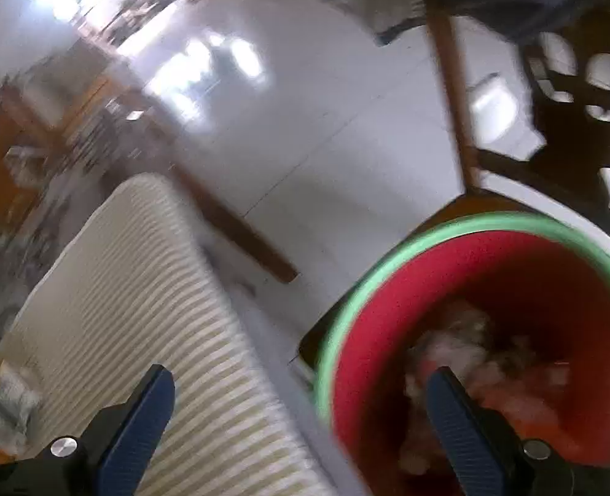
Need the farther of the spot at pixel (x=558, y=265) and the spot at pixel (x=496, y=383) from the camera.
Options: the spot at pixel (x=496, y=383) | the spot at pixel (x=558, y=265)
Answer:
the spot at pixel (x=496, y=383)
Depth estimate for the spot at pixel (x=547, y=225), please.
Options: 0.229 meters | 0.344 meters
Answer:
0.229 meters
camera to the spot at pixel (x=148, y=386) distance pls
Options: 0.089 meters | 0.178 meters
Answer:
0.089 meters
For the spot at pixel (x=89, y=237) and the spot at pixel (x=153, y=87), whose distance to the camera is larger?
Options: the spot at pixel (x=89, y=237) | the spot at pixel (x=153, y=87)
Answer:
the spot at pixel (x=153, y=87)
